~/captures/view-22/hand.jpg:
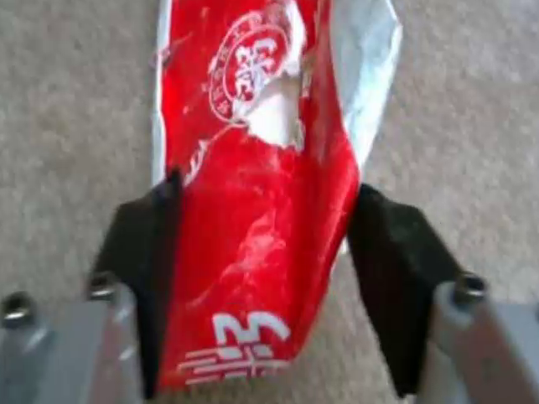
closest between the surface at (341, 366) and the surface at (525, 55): The surface at (341, 366)
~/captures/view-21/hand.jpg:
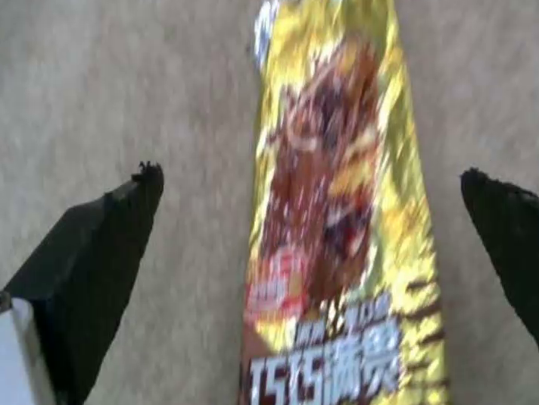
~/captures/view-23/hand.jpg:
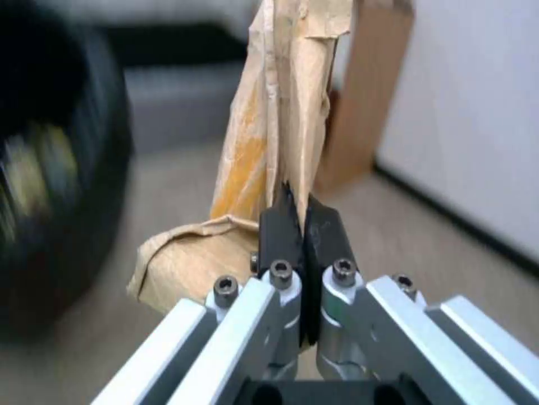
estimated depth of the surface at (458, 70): 79.7 cm
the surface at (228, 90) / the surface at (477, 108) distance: 76.3 cm
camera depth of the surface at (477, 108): 78.1 cm
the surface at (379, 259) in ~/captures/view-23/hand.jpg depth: 71.4 cm
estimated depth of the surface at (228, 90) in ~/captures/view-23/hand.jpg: 93.9 cm
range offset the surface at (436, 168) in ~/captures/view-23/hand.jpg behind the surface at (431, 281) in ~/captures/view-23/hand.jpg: 19.6 cm
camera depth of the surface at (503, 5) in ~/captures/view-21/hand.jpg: 16.0 cm
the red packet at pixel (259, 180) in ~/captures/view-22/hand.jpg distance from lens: 12.3 cm
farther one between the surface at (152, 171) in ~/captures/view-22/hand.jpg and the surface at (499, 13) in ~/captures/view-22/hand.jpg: The surface at (499, 13) in ~/captures/view-22/hand.jpg
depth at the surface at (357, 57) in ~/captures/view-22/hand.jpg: 12.9 cm
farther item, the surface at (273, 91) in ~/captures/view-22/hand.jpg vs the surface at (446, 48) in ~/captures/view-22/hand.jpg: The surface at (446, 48) in ~/captures/view-22/hand.jpg
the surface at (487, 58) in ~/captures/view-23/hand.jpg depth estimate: 74.7 cm
